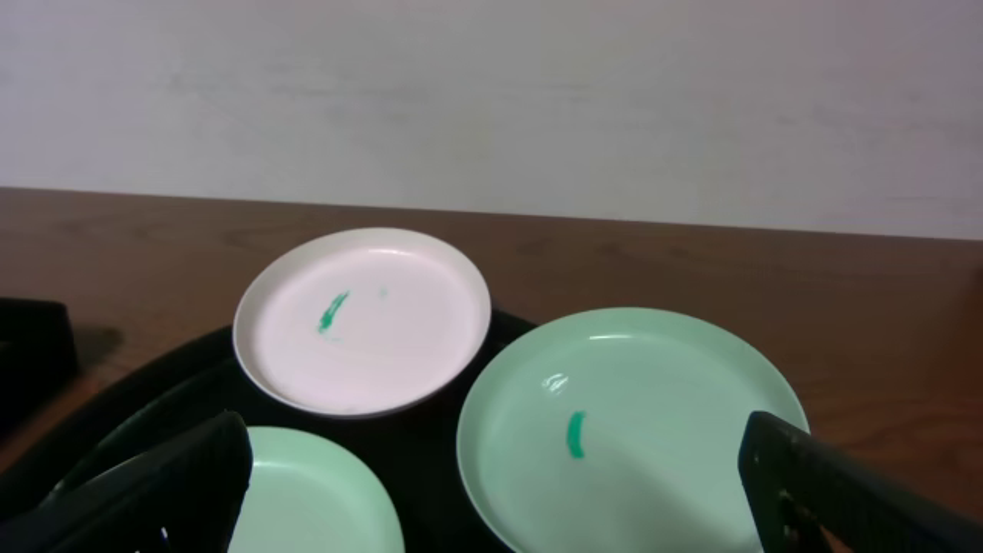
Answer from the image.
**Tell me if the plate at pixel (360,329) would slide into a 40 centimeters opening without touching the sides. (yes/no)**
yes

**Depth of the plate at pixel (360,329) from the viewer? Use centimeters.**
approximately 37 centimeters

